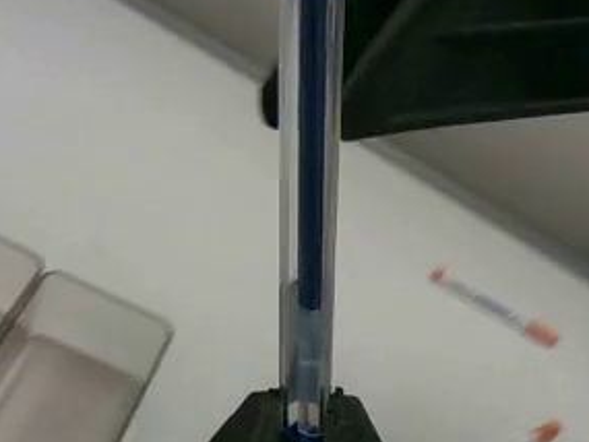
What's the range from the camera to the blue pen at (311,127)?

120 millimetres

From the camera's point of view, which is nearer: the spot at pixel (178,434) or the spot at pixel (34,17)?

the spot at pixel (178,434)

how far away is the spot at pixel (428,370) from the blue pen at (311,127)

507 millimetres

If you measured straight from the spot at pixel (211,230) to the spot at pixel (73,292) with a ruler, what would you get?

170 millimetres

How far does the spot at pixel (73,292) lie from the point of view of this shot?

458 millimetres

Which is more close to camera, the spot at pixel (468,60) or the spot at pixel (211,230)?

the spot at pixel (468,60)

